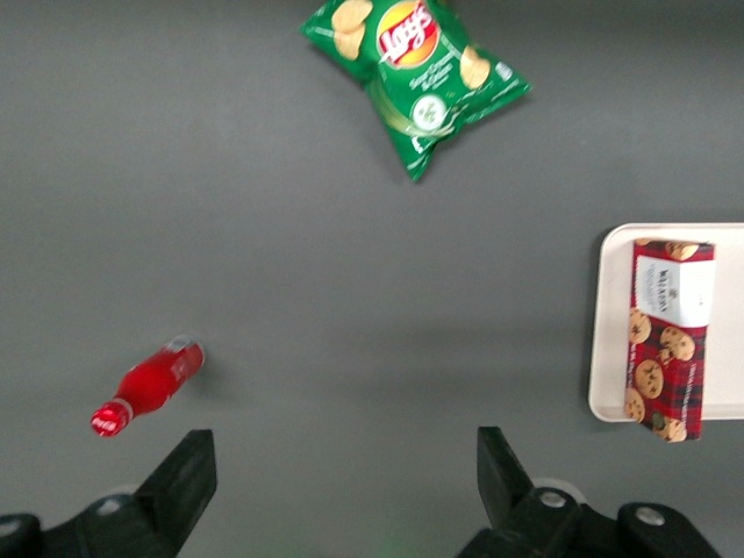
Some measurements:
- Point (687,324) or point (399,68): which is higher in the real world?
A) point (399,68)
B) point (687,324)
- B
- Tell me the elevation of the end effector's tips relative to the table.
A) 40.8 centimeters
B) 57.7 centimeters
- A
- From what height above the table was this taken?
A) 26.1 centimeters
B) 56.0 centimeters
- B
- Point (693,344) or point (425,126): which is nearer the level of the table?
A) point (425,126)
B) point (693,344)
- A
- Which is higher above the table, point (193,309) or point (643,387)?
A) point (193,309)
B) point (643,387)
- B
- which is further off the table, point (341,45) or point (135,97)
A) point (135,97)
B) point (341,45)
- B
